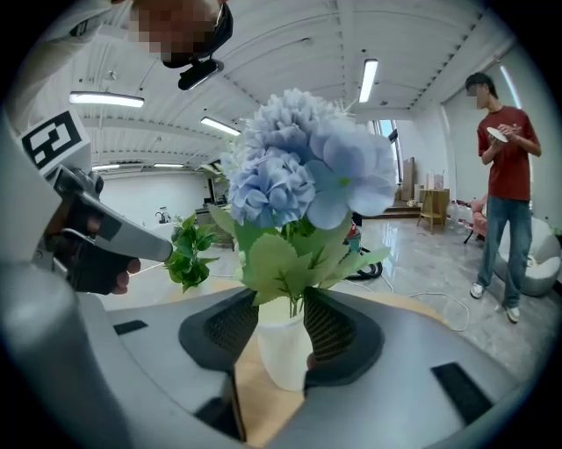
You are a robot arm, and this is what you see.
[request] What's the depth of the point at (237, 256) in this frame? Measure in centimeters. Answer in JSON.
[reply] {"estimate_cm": 187.3}
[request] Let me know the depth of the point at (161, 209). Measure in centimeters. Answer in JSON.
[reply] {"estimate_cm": 445.2}
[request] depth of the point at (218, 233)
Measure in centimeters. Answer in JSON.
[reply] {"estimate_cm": 210.6}
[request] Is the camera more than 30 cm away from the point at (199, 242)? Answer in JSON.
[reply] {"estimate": true}
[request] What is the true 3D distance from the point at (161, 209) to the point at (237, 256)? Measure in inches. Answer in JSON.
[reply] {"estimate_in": 203.1}
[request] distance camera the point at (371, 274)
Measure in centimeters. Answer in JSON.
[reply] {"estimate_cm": 99.8}
